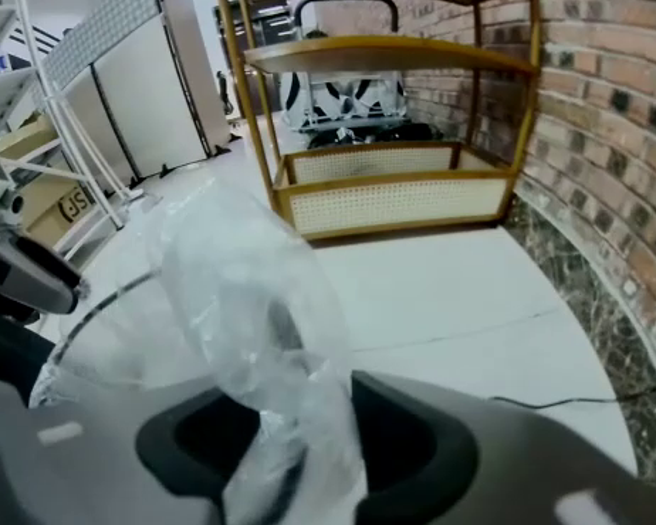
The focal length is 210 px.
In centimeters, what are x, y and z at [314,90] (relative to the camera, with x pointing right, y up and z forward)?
(-5.1, 91.0, 96.5)

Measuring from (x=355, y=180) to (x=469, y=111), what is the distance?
61.1cm

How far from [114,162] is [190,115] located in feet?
3.427

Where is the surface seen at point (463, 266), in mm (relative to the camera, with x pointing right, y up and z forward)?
(331, -7, 487)

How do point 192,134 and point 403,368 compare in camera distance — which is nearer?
point 403,368

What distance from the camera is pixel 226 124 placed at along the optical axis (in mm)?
1952

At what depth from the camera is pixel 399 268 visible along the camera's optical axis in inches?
19.64

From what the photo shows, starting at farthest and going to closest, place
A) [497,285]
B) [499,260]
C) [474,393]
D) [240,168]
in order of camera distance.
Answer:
[240,168] → [499,260] → [497,285] → [474,393]

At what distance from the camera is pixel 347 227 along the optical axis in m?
0.530

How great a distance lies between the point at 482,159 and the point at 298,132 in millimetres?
907

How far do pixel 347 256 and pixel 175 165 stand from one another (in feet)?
6.541

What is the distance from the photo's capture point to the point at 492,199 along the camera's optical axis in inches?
19.90

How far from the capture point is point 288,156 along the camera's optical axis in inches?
25.60

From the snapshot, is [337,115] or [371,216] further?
[337,115]

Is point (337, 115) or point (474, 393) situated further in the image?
point (337, 115)

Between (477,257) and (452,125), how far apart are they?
1.993 ft

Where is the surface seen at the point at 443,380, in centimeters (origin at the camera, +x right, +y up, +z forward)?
(19.5, -19.2, 30.9)

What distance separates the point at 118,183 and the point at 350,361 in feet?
4.757

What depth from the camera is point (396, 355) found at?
35.1 cm

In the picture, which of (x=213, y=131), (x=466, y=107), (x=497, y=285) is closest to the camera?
(x=497, y=285)

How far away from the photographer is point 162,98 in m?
1.180

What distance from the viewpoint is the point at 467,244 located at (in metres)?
0.541

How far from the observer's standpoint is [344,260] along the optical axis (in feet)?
1.753
